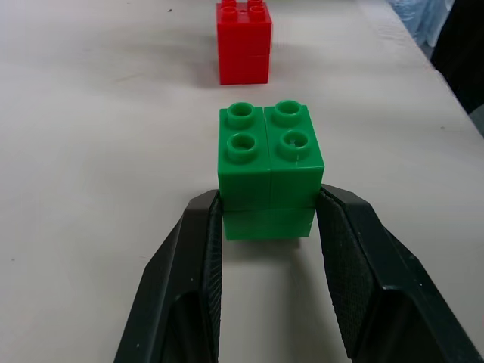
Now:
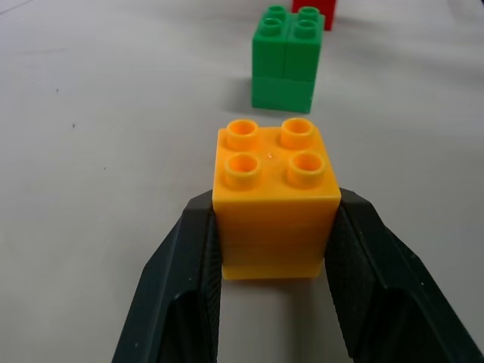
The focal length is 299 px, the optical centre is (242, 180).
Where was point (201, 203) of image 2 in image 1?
on the gripper
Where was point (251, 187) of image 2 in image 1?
moved
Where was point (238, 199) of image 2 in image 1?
moved
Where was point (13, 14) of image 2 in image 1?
out of view
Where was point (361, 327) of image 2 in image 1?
on the gripper
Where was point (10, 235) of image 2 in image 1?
out of view
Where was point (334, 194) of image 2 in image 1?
moved
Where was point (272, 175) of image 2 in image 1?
moved
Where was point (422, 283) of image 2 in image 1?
on the gripper
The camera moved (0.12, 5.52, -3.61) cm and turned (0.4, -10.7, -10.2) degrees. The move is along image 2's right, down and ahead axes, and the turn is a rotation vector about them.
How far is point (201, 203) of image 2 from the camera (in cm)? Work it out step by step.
Match in image 1: it moves with the camera, so can't triangulate
Depth ≈ 8.1 cm
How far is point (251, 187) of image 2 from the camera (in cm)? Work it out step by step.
Match in image 1: it moved, so can't triangulate
Depth ≈ 7.7 cm
